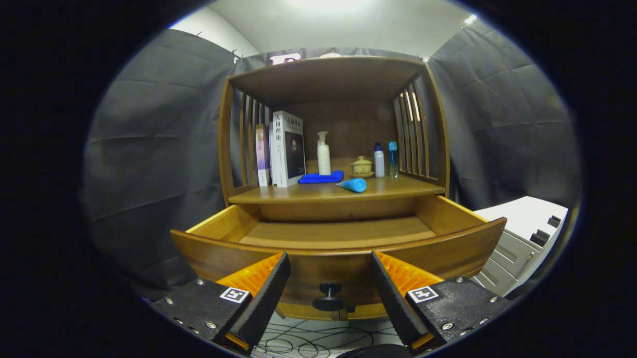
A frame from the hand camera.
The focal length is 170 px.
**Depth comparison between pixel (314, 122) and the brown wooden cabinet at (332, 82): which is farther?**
Pixel (314, 122).

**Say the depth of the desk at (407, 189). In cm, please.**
35.2 centimetres.

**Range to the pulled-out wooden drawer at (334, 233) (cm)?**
40.3 centimetres.

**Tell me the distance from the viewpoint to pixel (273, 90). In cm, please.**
50.1 centimetres.

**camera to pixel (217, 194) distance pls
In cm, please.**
93.6 centimetres.

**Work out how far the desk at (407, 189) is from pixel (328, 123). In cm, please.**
48.0 centimetres.

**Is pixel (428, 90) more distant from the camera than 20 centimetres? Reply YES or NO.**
YES.

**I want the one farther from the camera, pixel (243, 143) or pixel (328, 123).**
Pixel (328, 123).

